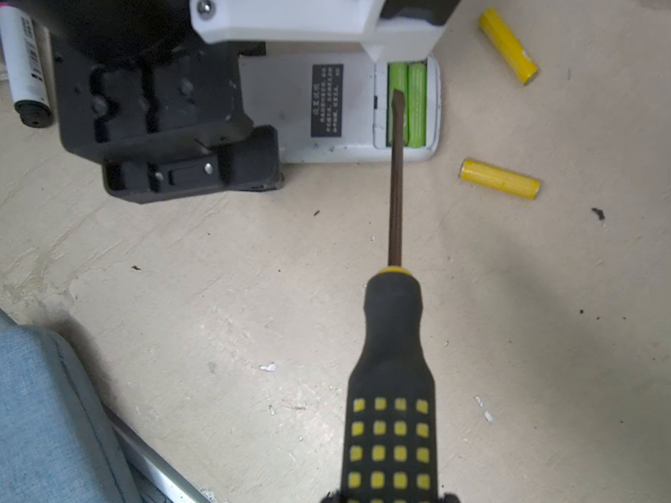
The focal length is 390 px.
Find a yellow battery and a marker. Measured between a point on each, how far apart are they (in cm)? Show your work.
Yellow battery: pixel (494, 27), depth ~ 21.0 cm
Marker: pixel (16, 27), depth ~ 22.9 cm
Difference in the image plane ~ 28.0 cm
Depth difference = 22.9 - 21.0 = 1.9 cm
Straight-line distance = sqrt(difference in the image plane**2 + depth difference**2) = sqrt(28.0**2 + 1.9**2) = 28.1 cm
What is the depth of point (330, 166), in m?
0.226
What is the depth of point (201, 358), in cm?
23.2
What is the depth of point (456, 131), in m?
0.220
